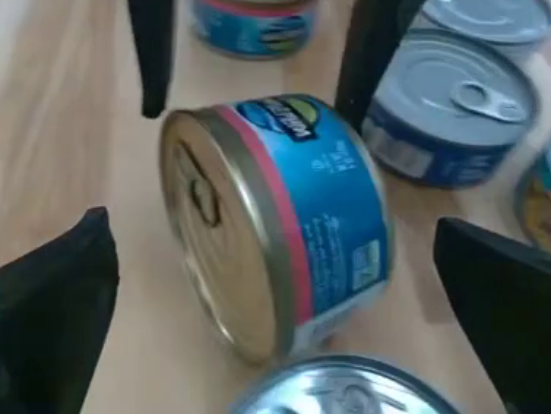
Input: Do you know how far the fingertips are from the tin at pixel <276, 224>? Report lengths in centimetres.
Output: 1.4 centimeters
